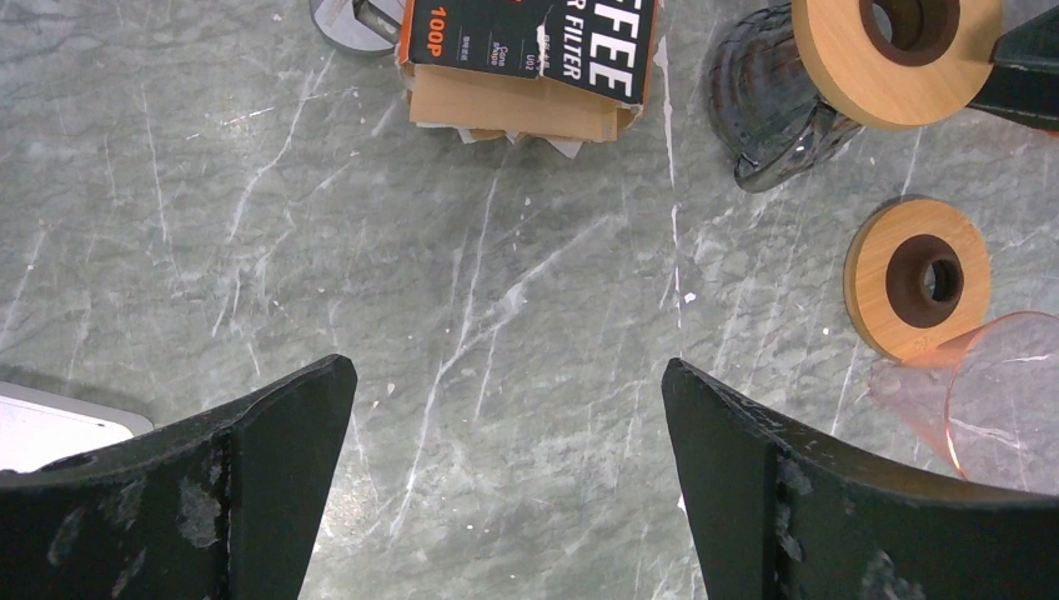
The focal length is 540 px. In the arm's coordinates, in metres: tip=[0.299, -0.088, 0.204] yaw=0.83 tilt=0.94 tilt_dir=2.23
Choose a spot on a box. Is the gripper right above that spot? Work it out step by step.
Box: pixel (520, 68)
Spot straight below the gripper: (450, 340)
Error right in the picture ≈ 0.028 m
Error up in the picture ≈ 0.145 m
Picture right, in the arm's axes = (cos(yaw), sin(yaw)) = (cos(0.83), sin(0.83)) = (0.675, 0.738)
Picture up, in the arm's axes = (-sin(yaw), cos(yaw)) = (-0.738, 0.675)
Move = error right × picture right + error up × picture up = 0.028 × (0.675, 0.738) + 0.145 × (-0.738, 0.675) = (-0.088, 0.119) m
New position = tip + move = (0.299, -0.088) + (-0.088, 0.119) = (0.211, 0.031) m
Distance to move = √((-0.088)² + 0.119²) = 0.148 m
Lined up (within 0.02 m)? 0.148 ≥ 0.02, so no
